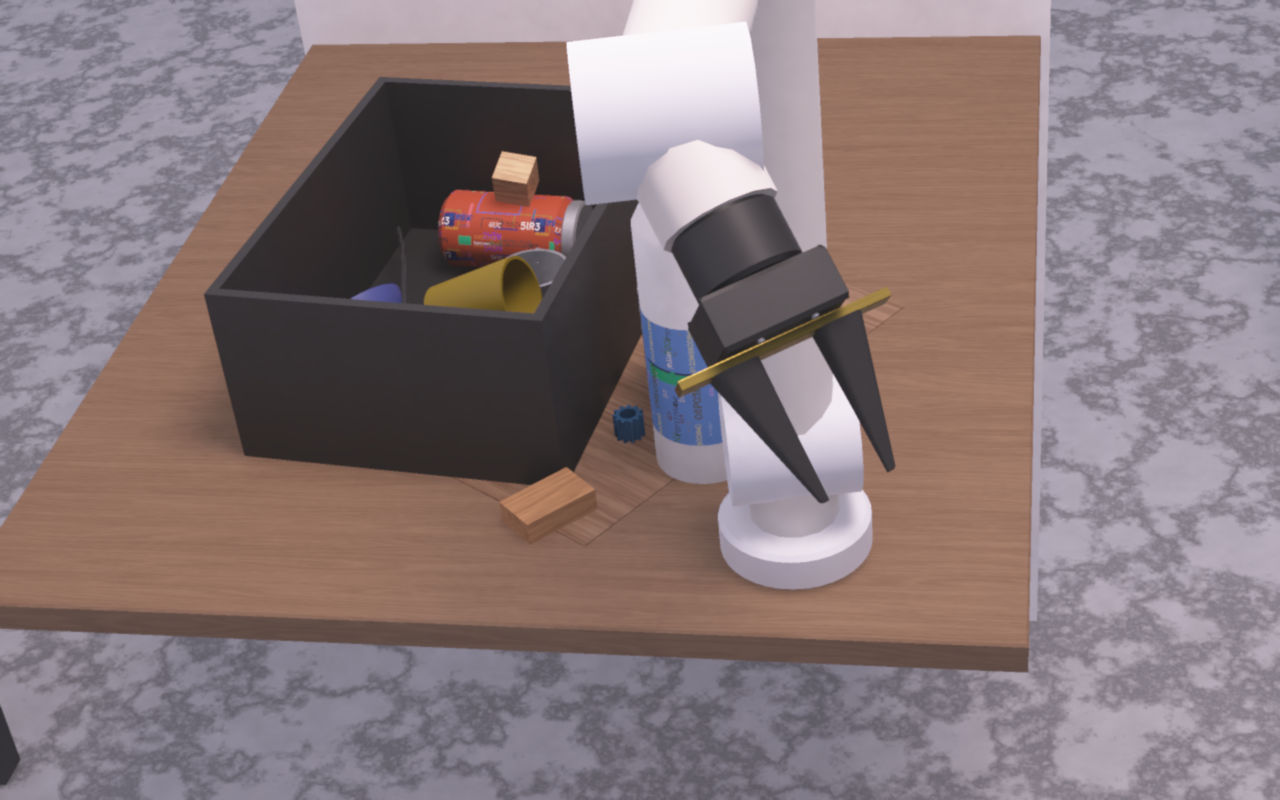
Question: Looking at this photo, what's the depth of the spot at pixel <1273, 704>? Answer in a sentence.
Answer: The depth at the spot at pixel <1273, 704> is 2.71 m.

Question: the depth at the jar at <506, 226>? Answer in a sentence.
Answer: Looking through the camera, the jar at <506, 226> is about 2.01 m away.

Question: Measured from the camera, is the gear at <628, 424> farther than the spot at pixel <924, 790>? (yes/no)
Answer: No

